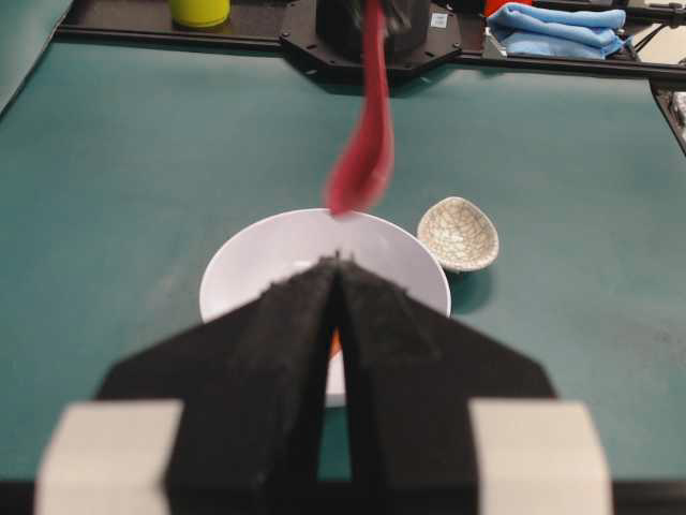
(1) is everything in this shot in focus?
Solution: no, the gripper and the red thing near the camera are blurry while the table behind is fairly sharp.
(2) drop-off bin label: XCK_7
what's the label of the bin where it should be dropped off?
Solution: XCK_7
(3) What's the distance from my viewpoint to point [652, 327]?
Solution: The camera is 51.4 centimeters from point [652, 327].
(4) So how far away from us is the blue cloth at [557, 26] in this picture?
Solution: Estimated at 92.3 centimeters.
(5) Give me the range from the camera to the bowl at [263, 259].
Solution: 51.2 centimeters, roughly.
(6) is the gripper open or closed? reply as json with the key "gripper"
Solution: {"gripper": "closed"}
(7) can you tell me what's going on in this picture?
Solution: a black gripper is in front of a white bowl on a green tabletop, with a small crackle-patterned dish beside it and a blurry red object hanging in view.
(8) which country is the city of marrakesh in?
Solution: morocco
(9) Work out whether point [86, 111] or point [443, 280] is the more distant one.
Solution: My answer is point [86, 111].
